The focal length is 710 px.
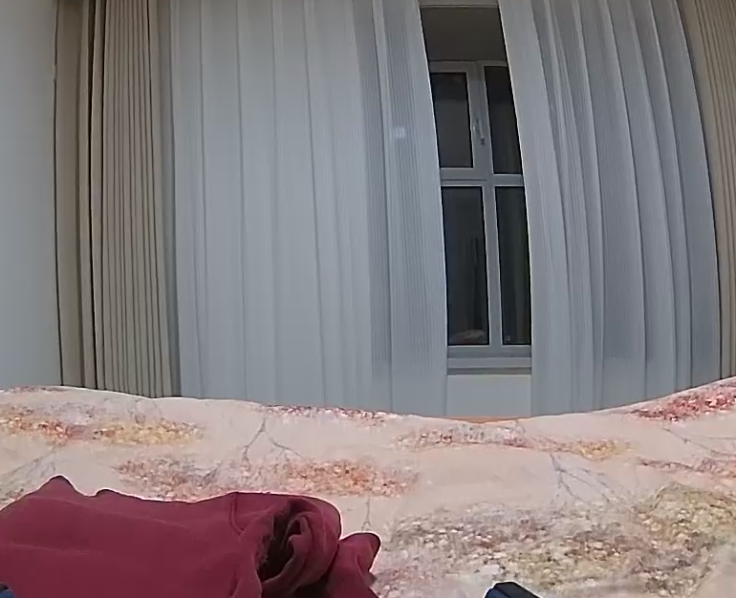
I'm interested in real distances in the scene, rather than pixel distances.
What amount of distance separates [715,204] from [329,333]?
1.785 meters

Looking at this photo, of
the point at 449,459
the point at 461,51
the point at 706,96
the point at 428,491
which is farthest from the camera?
the point at 461,51

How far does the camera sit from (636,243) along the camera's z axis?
2.891 m

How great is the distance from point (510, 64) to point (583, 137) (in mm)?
433

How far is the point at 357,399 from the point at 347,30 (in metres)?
1.595

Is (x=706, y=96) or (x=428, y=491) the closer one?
(x=428, y=491)

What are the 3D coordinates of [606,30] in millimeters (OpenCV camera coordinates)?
(1091, -1225, 2940)

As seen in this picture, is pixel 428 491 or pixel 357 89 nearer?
pixel 428 491

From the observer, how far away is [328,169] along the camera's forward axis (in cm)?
297.4

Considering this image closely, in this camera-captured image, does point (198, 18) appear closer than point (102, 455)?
No

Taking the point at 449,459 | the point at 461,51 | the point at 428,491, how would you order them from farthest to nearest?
the point at 461,51, the point at 449,459, the point at 428,491

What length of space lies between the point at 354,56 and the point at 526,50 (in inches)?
29.39

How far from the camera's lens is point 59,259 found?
9.646 feet

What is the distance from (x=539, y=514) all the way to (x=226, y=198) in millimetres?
2610

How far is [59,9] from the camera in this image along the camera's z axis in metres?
2.979

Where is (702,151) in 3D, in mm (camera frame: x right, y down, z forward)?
(1479, -688, 2874)

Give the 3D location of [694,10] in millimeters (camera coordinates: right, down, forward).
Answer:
(1531, -1368, 2873)

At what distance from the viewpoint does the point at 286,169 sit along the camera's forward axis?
117.43 inches

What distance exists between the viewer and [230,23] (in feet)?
9.890

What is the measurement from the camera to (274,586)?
0.938 ft

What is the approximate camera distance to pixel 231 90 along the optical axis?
3.006 meters

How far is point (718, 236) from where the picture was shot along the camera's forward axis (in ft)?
9.347

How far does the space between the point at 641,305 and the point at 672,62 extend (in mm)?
1112
